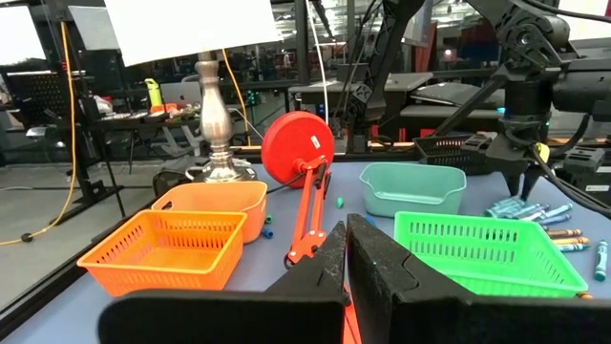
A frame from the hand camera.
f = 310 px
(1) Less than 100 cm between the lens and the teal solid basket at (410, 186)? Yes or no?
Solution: Yes.
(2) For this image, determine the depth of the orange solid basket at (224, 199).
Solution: 50.7 cm.
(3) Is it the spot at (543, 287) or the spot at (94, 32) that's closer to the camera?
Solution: The spot at (543, 287).
